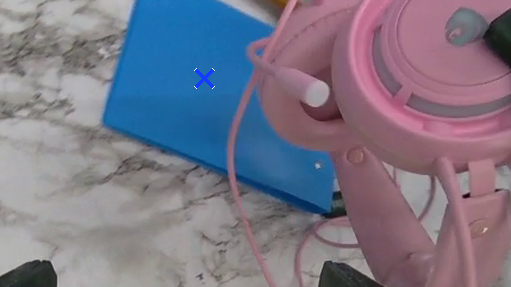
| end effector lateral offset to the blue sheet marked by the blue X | 0.4 centimeters to the right |
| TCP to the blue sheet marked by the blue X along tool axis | 27.1 centimeters |
